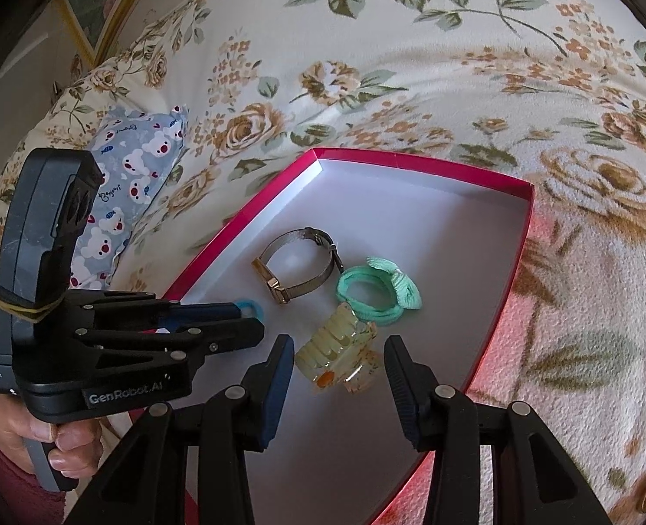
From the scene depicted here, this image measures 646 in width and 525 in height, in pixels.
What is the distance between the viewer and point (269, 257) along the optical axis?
0.717 feet

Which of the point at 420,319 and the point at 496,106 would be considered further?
the point at 496,106

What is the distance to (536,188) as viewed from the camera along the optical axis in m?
0.150

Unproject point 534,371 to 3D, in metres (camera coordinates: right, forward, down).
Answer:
(0.105, 0.093, 0.054)

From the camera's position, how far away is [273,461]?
0.382 feet

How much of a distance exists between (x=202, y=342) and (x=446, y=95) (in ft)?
1.246

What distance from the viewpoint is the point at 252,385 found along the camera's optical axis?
0.080 meters

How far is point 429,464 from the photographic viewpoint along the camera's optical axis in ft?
0.292

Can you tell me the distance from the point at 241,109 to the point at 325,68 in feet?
0.616

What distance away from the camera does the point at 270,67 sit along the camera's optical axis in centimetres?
37.9

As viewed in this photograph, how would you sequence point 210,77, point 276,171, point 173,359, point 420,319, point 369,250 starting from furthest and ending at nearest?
point 210,77
point 276,171
point 369,250
point 420,319
point 173,359

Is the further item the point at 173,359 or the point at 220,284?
the point at 220,284

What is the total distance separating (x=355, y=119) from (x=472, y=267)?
0.294 metres

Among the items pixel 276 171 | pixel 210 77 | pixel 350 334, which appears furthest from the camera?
pixel 210 77

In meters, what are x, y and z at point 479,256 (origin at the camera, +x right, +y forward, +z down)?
(0.096, 0.145, -0.004)

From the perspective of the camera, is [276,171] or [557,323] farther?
[276,171]

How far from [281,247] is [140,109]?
757 millimetres

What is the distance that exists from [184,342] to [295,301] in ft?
0.285

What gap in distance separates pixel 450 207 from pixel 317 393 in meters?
0.155

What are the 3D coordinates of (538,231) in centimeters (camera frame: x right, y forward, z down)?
(14.4, 13.6, -2.2)

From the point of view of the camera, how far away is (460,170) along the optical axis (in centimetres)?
17.2

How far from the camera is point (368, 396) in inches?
4.83

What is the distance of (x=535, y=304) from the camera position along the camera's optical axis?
0.114 metres
